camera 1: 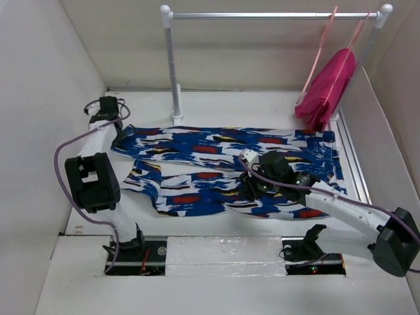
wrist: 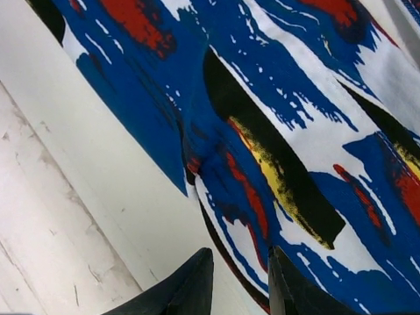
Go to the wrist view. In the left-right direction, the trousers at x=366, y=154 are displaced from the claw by 6.6 cm right.
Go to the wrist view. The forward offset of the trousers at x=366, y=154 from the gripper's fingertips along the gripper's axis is 5.8 cm.
